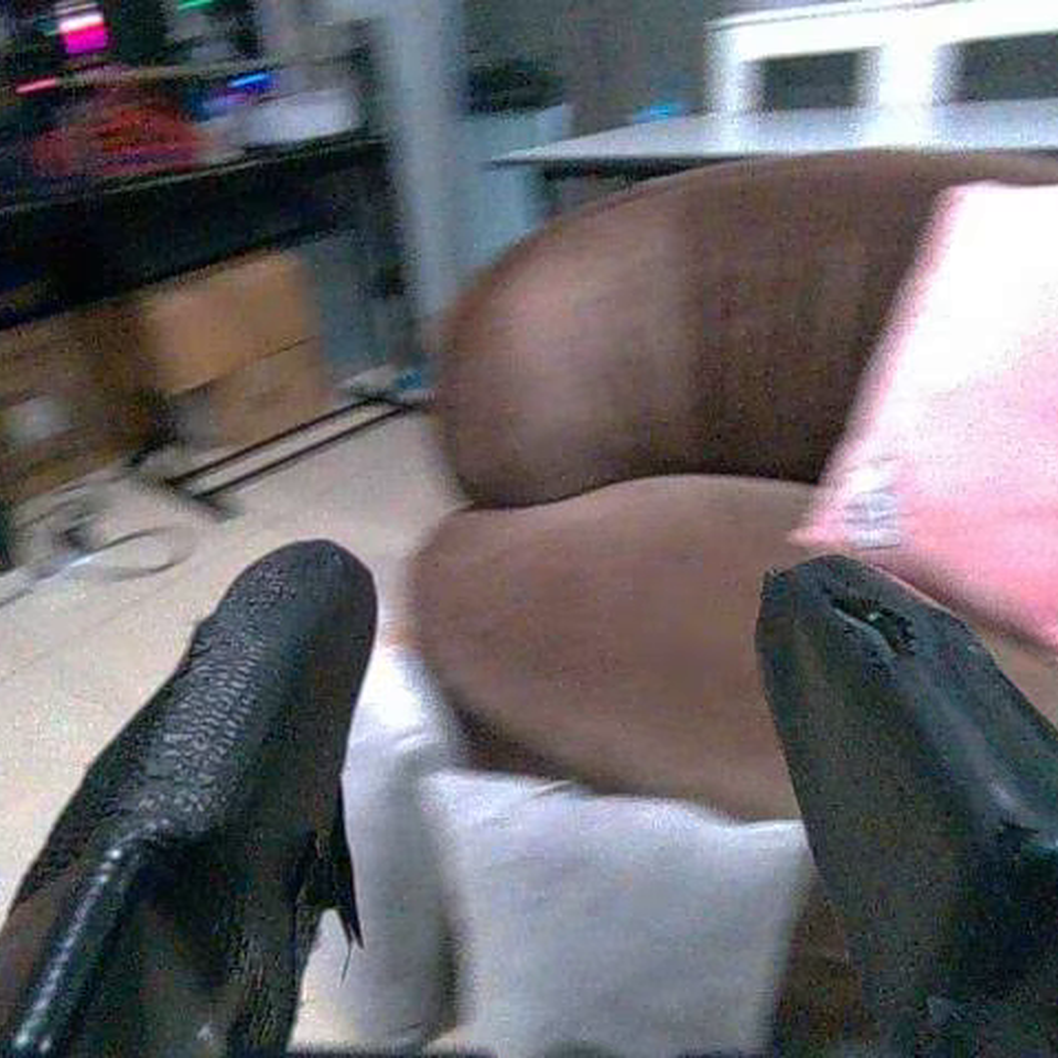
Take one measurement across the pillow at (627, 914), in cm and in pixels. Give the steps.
Physical span ≈ 25.4 cm
Endpoints: (455, 914), (794, 914)
Apparent span = 794 − 455 = 339 px
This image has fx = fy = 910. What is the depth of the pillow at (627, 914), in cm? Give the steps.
Distance = focal length × physical span / apparent span = 910 × 25.4 / 339 = 68.2 cm
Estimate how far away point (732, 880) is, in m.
0.63
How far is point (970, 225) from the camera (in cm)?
82.7
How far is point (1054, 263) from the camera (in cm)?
74.1
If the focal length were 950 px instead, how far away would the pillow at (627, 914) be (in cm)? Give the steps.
Distance = focal length × physical span / apparent span = 950 × 25.4 / 339 = 71.2 cm
